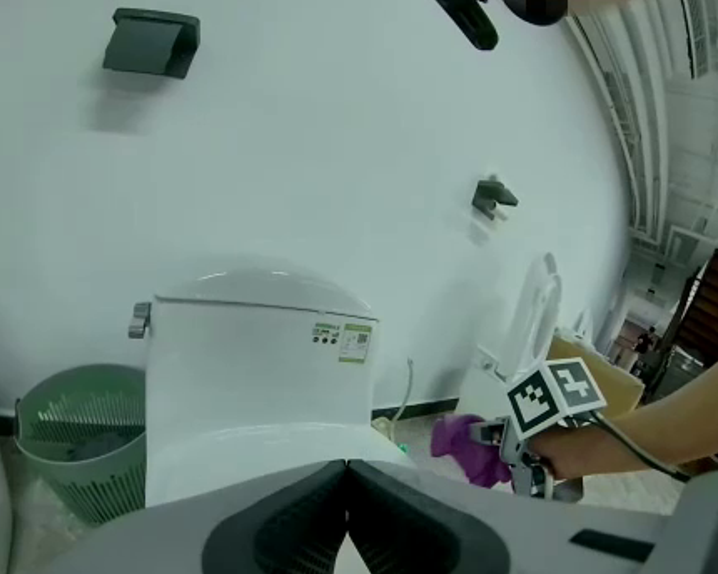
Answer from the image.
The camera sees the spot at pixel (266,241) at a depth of 64.0 cm.
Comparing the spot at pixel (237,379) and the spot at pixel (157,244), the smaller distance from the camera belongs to the spot at pixel (237,379).
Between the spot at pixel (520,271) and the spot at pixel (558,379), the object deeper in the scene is the spot at pixel (520,271).
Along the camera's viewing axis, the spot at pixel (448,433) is 34.9 cm out.
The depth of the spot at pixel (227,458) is 27.3 cm.
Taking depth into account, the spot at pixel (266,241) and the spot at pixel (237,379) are 40.2 cm apart.
